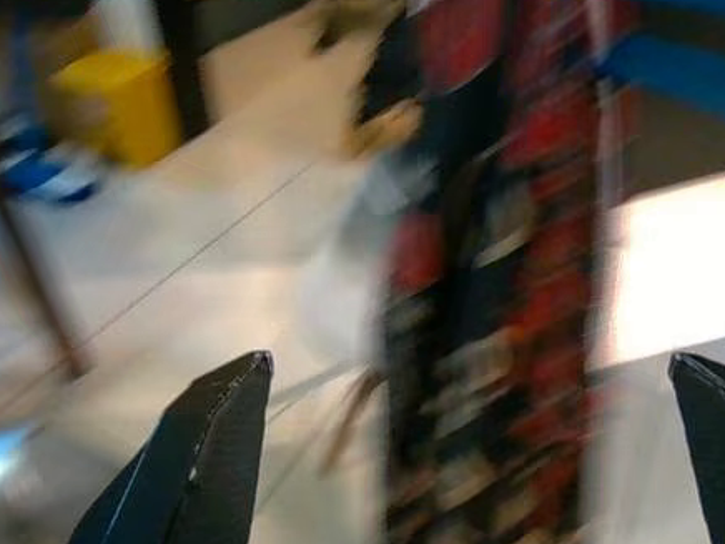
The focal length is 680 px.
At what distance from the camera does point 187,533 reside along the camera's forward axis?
2.97 inches

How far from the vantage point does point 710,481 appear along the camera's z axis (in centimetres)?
9.7

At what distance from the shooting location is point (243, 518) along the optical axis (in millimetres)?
91

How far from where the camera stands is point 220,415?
0.092 metres

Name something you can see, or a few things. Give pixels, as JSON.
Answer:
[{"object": "hanging shorts", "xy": [491, 230]}]

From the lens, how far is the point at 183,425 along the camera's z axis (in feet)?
0.286

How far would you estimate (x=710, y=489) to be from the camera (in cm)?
9.7
